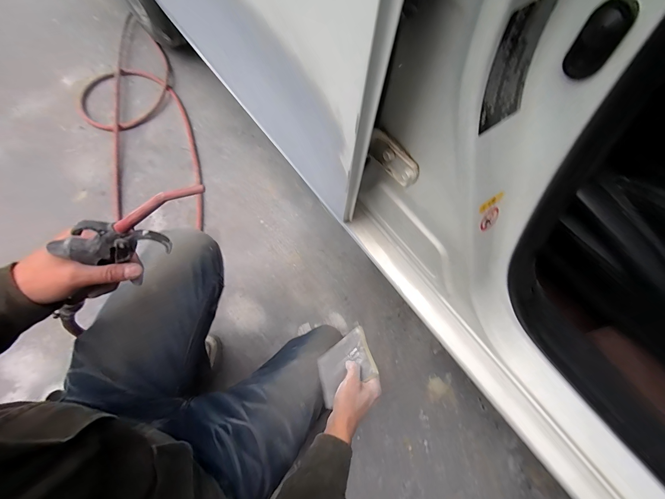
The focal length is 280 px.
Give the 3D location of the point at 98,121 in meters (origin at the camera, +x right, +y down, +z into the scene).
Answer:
(-0.792, -0.434, 0.952)

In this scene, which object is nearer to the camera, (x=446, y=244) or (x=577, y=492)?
(x=446, y=244)

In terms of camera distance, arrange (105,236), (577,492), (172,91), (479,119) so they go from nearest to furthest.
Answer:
(479,119), (105,236), (577,492), (172,91)

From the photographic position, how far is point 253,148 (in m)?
0.980

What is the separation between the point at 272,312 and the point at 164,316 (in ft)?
1.216

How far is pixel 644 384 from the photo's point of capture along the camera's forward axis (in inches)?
18.48

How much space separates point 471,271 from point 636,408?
16.19 inches

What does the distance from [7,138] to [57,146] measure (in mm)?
142

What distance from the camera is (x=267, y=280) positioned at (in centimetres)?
81.7

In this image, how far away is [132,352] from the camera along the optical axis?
41.8cm

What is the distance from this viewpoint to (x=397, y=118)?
1.014ft

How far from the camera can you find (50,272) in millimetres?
278

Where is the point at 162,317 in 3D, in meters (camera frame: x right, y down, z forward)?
(-0.263, 0.104, 0.434)

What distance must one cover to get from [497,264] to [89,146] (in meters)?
1.226

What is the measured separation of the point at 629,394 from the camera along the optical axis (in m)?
0.479

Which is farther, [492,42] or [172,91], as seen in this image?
[172,91]

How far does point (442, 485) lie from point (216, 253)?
0.755 meters

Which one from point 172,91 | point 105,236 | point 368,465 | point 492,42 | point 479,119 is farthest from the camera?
point 172,91

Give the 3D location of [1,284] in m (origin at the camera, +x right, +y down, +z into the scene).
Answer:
(-0.317, 0.034, 0.269)

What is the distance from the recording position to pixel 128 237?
0.287 metres

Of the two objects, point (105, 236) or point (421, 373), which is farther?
point (421, 373)

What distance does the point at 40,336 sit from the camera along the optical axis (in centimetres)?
71.8

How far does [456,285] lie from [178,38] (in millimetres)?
1107
